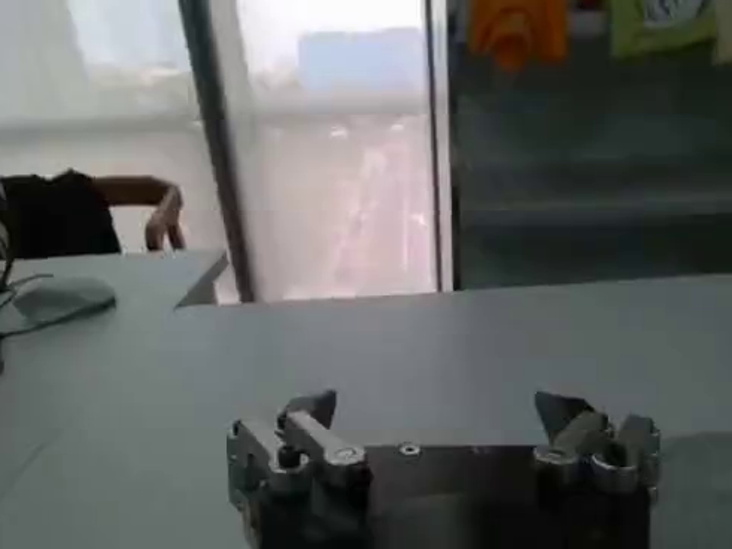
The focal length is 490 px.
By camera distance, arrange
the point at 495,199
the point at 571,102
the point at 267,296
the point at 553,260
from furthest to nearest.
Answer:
1. the point at 267,296
2. the point at 553,260
3. the point at 571,102
4. the point at 495,199

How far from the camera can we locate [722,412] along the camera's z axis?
31.6cm

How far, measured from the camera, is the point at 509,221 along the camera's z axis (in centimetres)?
101.1

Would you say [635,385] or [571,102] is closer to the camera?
[635,385]

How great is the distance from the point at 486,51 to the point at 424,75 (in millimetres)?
586

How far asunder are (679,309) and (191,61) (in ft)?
4.994

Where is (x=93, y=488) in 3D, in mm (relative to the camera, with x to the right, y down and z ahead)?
(-173, 136, 324)

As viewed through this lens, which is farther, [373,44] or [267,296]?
[267,296]

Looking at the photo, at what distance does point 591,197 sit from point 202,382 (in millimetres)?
905

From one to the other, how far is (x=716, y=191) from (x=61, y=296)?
1191 millimetres

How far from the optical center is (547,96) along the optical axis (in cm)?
127.3

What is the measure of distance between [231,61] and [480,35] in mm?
906

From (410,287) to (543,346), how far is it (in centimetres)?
131.8

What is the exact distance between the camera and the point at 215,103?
5.179ft

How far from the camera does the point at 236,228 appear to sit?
172.2cm

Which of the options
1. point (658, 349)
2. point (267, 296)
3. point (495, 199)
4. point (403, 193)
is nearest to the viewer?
point (658, 349)

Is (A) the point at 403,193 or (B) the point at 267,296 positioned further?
(B) the point at 267,296

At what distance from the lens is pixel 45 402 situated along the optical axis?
42.2 centimetres

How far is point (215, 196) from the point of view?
171.2 cm

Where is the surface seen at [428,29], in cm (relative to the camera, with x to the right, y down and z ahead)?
(17.9, -69.4, 138.5)

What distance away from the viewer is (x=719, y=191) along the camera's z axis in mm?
996

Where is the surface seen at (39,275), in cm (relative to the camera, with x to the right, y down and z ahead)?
(-44.4, 0.1, 70.7)

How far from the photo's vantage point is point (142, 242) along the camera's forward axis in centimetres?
177.3
